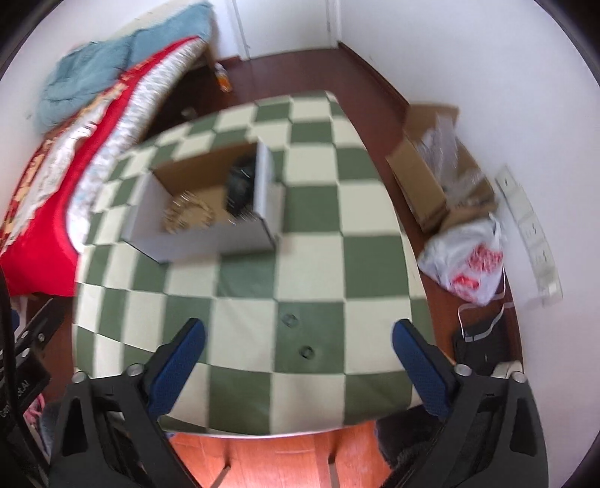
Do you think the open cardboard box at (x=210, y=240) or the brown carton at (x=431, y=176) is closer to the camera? open cardboard box
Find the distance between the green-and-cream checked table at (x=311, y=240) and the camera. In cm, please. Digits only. 27.1
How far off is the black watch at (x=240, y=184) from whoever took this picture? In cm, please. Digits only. 25.6
